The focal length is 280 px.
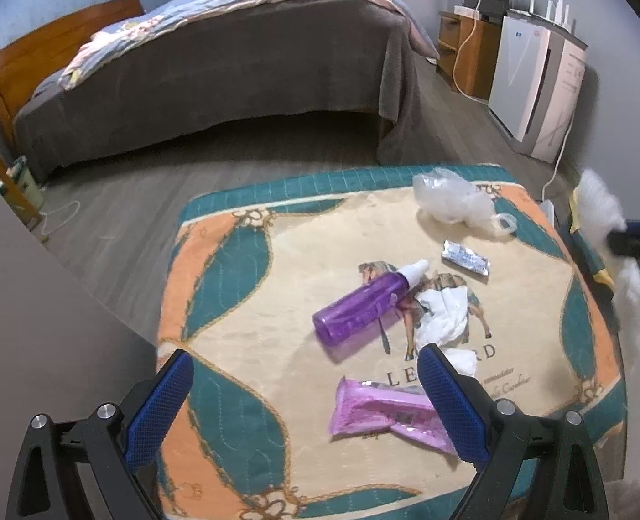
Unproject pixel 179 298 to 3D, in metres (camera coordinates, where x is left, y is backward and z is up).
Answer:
(0.145, -0.263, -0.039)

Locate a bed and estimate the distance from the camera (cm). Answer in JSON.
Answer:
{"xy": [225, 80], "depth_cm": 66.3}

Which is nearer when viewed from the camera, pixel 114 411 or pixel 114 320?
pixel 114 411

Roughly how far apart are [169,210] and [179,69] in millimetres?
451

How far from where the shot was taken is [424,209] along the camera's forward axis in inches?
12.09

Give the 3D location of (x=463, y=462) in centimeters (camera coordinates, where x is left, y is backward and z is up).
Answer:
(-11.8, -16.0, -16.0)

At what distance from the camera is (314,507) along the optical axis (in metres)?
0.15

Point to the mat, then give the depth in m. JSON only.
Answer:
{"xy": [234, 318], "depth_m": 0.252}

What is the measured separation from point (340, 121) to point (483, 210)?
0.81 metres

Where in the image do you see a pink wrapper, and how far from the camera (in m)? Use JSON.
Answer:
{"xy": [380, 413], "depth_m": 0.185}

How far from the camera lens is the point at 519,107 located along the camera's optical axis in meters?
0.78

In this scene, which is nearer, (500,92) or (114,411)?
(114,411)

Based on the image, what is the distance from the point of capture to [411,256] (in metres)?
0.29

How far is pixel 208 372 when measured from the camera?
21.8 centimetres

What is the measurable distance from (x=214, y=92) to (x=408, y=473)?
932 millimetres

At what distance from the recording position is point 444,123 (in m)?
0.98

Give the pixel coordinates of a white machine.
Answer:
(535,85)

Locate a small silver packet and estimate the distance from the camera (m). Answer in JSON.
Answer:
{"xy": [466, 259], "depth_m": 0.275}

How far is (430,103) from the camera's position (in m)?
1.12

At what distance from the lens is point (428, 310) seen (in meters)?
0.25

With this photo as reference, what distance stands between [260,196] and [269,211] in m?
0.03

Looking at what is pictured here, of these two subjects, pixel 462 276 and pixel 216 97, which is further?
pixel 216 97

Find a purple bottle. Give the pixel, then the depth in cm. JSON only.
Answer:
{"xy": [361, 304], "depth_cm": 22.8}
